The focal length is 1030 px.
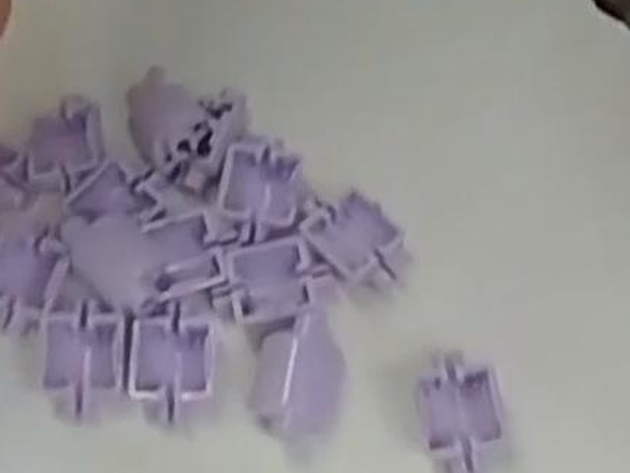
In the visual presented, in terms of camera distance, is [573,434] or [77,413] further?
[573,434]

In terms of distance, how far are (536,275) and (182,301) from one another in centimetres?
9.5

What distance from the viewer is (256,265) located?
25.6cm

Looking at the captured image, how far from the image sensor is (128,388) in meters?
0.24

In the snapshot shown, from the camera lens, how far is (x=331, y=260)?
25.2 centimetres

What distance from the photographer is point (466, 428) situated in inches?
9.29

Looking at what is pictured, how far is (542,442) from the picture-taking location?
0.27m

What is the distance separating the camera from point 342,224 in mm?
261

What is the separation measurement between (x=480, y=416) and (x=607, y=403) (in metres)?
0.05

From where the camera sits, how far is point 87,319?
252 millimetres

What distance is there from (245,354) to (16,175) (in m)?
0.08

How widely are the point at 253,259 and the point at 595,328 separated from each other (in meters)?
0.09

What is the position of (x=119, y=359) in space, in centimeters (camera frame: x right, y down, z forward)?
(-4.7, 2.9, 24.7)

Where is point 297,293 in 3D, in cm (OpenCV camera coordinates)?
(-0.4, 1.4, 25.4)

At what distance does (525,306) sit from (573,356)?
0.02 meters

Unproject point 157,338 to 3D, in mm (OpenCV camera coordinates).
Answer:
(-38, 25, 248)

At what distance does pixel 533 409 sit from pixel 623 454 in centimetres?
2.5

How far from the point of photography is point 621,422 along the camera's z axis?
0.27 metres

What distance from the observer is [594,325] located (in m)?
0.27

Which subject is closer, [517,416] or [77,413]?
[77,413]
